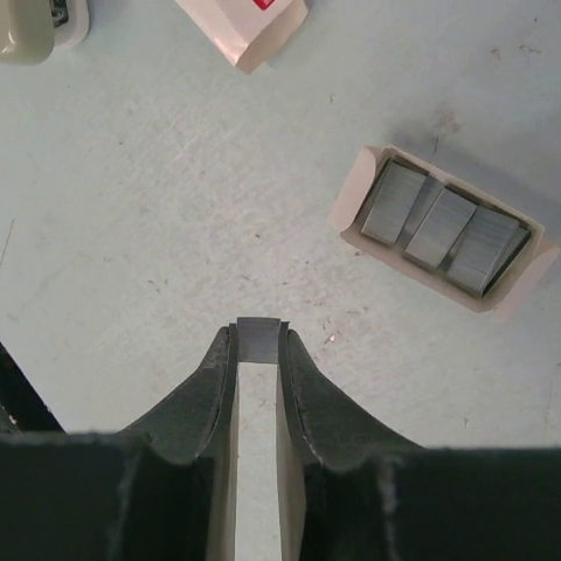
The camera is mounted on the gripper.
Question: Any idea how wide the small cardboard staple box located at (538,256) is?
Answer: Roughly 3.4 cm

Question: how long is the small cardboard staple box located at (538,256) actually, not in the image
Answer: Roughly 6.6 cm

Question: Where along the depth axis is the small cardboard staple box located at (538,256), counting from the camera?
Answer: Roughly 14.8 cm

